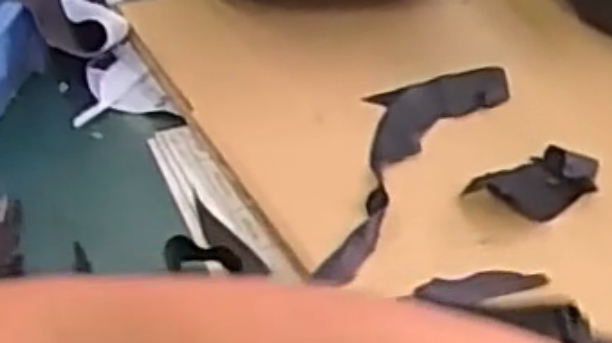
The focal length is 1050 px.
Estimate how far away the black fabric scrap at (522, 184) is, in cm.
60.0
